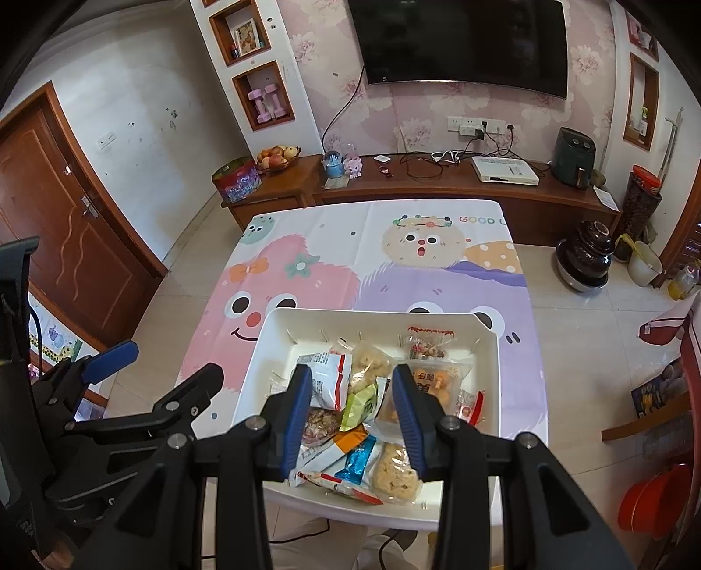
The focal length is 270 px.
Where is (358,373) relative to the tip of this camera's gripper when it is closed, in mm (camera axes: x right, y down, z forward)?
(8, 62, 231)

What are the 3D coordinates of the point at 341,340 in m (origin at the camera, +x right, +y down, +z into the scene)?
(-0.015, 0.060, 0.411)

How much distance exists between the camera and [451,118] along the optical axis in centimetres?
115.2

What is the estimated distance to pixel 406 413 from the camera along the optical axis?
3.82 inches

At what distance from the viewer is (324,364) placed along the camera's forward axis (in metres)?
0.32

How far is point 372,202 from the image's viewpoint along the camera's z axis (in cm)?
64.5

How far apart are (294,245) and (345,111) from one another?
115.0 cm

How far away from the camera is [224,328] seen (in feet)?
1.66

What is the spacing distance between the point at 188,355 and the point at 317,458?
0.37 metres

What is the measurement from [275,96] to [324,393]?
1.58 metres

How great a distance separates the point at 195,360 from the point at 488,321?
0.56 metres

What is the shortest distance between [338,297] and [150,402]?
4.997 ft

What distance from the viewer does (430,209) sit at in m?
0.59

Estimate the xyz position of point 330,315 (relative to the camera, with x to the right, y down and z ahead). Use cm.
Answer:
(-3.0, 1.9, 37.4)

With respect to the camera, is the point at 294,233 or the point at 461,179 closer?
the point at 294,233

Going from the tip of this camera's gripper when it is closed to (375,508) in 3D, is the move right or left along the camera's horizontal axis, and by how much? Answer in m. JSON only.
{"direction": "right", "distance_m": 0.025}

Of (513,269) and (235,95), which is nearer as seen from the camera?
(513,269)

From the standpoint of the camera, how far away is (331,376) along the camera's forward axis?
1.029 ft

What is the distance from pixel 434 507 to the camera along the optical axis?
0.25m

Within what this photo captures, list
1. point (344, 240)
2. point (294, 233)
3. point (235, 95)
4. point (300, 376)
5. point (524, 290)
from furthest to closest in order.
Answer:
point (235, 95) → point (294, 233) → point (344, 240) → point (524, 290) → point (300, 376)

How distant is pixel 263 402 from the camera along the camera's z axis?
1.170 ft

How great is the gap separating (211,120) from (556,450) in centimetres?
367.3

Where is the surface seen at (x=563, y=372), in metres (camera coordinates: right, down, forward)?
(0.922, 0.310, 0.869)

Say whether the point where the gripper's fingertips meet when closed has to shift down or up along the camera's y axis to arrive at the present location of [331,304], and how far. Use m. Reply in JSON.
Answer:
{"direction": "up", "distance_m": 0.032}

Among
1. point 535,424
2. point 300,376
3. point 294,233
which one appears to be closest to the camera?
point 300,376

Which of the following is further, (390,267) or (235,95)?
(235,95)

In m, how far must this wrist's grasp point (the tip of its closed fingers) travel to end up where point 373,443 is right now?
0.24
